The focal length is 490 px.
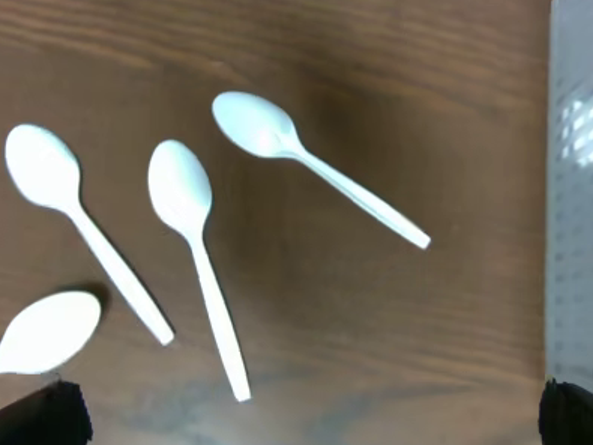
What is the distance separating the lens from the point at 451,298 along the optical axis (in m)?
0.309

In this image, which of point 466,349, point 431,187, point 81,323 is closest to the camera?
point 81,323

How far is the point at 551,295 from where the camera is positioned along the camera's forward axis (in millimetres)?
306

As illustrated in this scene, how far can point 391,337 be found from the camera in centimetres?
30.1

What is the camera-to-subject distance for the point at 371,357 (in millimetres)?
298

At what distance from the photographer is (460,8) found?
1.166 ft

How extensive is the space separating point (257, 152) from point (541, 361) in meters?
0.226

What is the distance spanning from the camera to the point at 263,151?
319 mm

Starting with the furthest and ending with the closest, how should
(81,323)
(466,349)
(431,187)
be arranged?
1. (431,187)
2. (466,349)
3. (81,323)

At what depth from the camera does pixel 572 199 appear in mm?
295

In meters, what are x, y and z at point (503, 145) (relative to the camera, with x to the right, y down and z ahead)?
(0.143, -0.053, 0.334)

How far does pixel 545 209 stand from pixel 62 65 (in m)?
0.337

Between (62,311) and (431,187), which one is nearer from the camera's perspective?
(62,311)

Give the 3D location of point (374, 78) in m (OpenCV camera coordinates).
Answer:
(0.054, -0.099, 0.338)

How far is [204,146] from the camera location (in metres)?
0.320

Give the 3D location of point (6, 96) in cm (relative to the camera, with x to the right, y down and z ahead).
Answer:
(-18.7, -8.1, 31.9)

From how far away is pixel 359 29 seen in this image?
34.6 centimetres

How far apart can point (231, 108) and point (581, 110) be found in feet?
0.716

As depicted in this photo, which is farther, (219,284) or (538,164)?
(538,164)

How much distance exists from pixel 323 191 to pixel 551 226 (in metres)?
0.153

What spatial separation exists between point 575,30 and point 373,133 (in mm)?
146

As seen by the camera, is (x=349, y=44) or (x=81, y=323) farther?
(x=349, y=44)

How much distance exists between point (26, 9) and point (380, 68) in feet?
0.796
